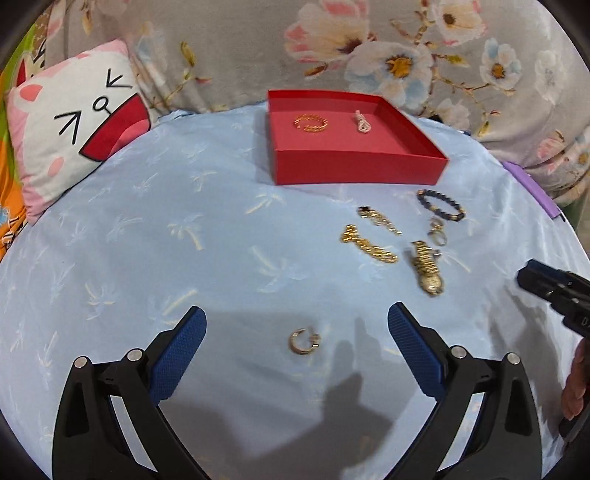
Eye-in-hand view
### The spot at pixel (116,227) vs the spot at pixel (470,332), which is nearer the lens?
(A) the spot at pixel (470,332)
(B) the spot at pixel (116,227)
(A) the spot at pixel (470,332)

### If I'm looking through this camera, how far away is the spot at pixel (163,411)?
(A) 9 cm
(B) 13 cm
(A) 9 cm

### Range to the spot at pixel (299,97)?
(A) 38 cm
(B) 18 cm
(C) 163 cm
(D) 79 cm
(A) 38 cm

